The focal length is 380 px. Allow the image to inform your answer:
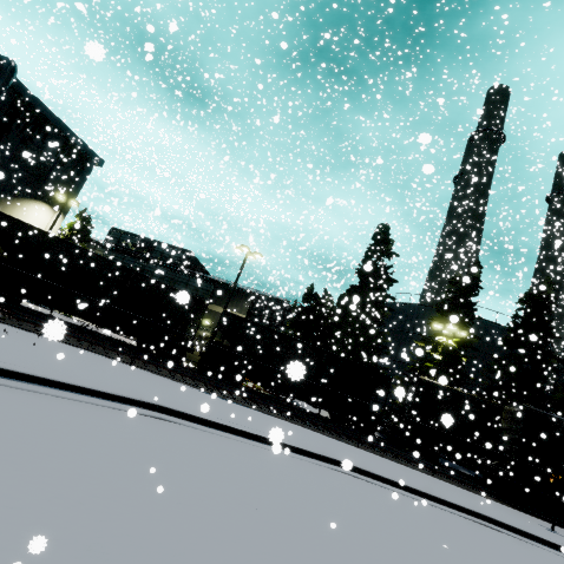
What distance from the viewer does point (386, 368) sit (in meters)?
36.1

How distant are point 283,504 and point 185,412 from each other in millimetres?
4438

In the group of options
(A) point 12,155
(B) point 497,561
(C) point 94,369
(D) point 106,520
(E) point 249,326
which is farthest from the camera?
(A) point 12,155

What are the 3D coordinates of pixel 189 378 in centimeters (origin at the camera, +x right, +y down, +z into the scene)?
(-466, 477, 1924)

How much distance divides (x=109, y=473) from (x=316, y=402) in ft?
67.5

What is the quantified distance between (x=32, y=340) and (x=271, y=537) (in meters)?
10.9

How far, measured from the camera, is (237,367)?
24403mm

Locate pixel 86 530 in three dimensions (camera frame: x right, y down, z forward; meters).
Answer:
(-2.01, 2.54, 4.04)

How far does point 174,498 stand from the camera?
5.65 metres

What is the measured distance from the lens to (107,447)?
6.57 m

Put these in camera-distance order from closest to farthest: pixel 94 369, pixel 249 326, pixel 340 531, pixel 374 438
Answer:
pixel 340 531 < pixel 94 369 < pixel 249 326 < pixel 374 438

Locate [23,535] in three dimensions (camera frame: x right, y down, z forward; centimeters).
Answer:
(-237, 230, 358)

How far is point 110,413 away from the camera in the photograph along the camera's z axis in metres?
8.73

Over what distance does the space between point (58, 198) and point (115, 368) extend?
30570 mm

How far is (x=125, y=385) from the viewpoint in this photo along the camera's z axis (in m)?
11.2

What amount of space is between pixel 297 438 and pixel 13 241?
17143mm

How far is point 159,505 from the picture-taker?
5.25 meters

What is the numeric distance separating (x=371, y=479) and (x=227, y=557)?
31.4 ft

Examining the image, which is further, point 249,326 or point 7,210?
point 7,210

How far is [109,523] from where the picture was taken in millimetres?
4325

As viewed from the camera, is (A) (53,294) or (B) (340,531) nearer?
(B) (340,531)

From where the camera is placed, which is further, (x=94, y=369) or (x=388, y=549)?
(x=94, y=369)

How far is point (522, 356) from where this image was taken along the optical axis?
1224 inches
